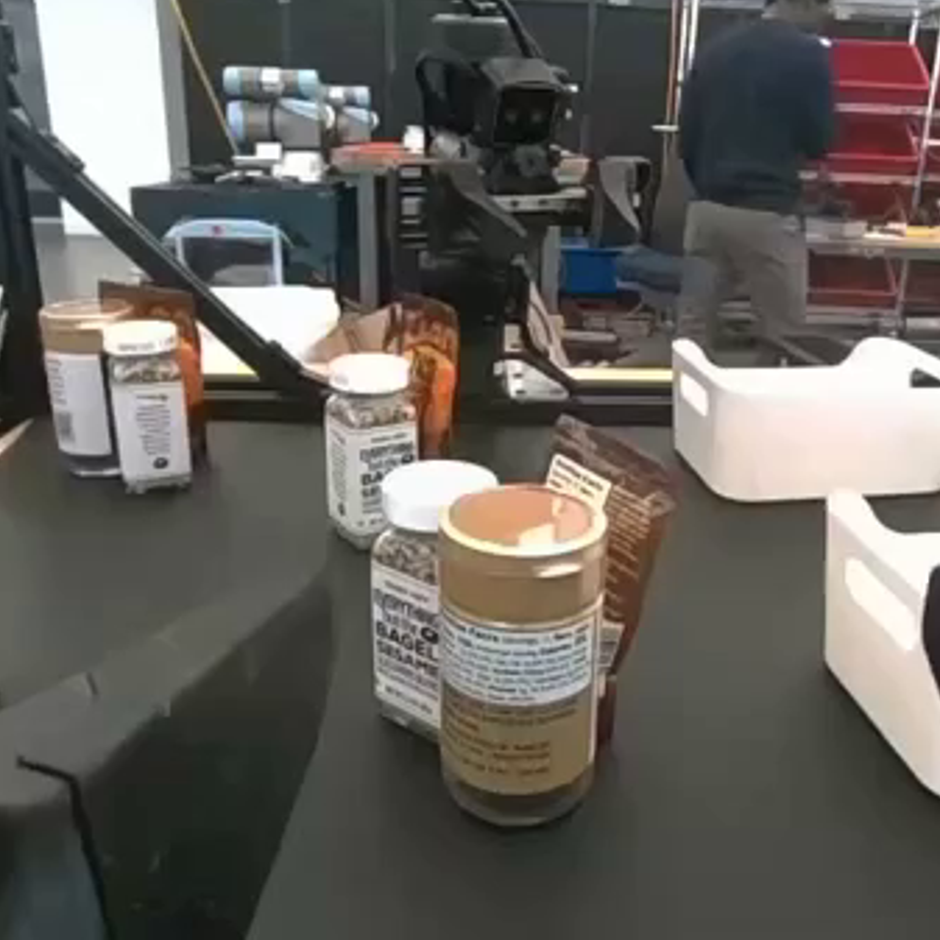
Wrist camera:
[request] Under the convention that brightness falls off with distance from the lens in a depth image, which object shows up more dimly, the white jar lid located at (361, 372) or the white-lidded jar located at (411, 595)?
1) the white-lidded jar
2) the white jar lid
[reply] 2)
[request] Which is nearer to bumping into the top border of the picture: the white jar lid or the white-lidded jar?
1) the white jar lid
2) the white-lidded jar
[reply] 1)
